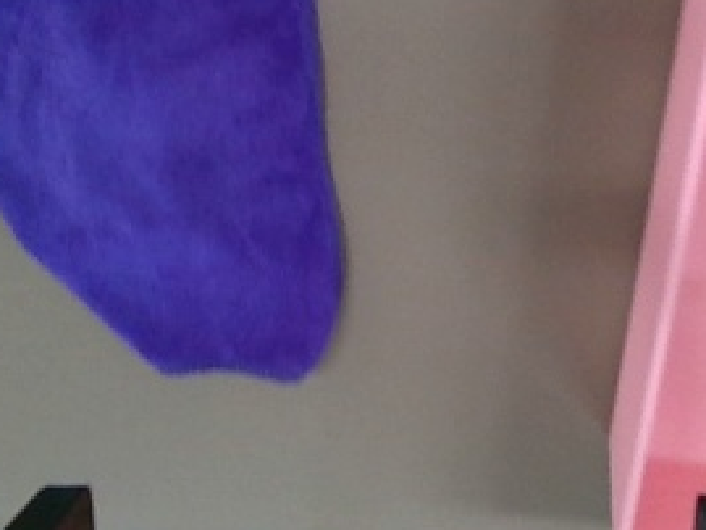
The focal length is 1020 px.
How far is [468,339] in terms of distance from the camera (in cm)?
50.4

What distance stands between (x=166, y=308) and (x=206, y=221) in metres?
0.055

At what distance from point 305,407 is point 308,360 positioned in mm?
32

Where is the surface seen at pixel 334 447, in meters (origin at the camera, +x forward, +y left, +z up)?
(0.543, 0.008, -0.093)

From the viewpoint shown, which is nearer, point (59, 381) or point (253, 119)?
point (253, 119)

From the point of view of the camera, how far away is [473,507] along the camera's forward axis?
0.550 metres

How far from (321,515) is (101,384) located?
13.5 cm

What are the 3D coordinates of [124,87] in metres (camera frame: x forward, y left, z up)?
(0.454, 0.099, 0.078)

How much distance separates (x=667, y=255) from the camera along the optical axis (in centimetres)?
37.7

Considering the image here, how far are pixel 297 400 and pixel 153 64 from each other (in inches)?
7.35

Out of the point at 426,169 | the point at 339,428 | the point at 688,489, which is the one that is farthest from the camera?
the point at 339,428

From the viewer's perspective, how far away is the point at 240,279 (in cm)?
50.0

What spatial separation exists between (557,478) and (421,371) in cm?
9.5

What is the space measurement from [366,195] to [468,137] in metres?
0.056

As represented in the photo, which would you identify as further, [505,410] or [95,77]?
[505,410]

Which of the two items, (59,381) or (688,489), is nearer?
(688,489)

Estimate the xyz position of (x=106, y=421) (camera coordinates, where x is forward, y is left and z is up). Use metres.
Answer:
(0.553, 0.125, -0.079)

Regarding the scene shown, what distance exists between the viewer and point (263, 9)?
1.433 ft

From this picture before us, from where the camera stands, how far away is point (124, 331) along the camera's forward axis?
0.524 metres

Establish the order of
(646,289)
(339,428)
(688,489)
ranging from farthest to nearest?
1. (339,428)
2. (688,489)
3. (646,289)

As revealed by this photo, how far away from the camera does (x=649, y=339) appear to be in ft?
1.325

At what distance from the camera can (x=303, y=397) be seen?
0.532 meters

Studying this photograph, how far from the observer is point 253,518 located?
571 mm
